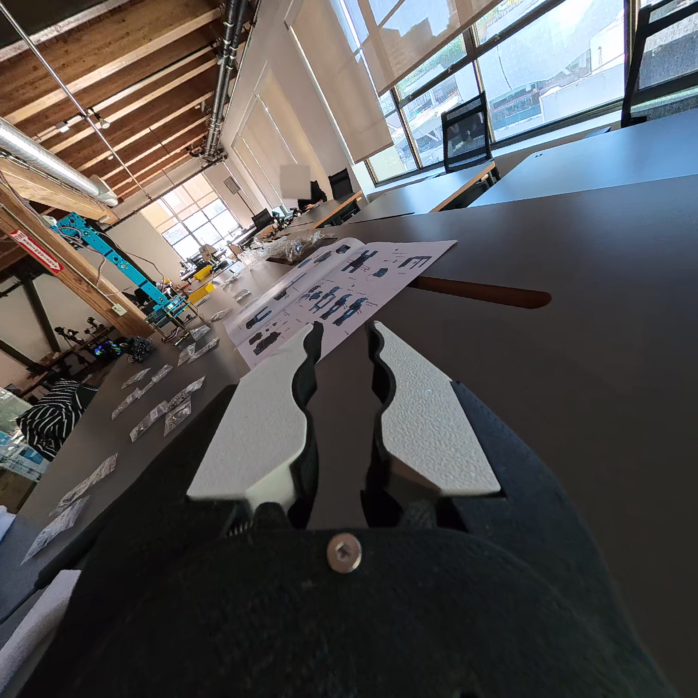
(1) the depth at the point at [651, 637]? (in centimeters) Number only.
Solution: 8.8
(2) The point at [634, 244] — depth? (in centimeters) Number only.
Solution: 20.8
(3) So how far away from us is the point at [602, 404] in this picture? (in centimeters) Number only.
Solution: 14.2
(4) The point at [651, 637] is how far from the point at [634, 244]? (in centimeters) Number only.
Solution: 23.1
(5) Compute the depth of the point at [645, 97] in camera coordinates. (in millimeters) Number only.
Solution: 1427
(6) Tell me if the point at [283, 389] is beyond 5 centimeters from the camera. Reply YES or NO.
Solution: YES.
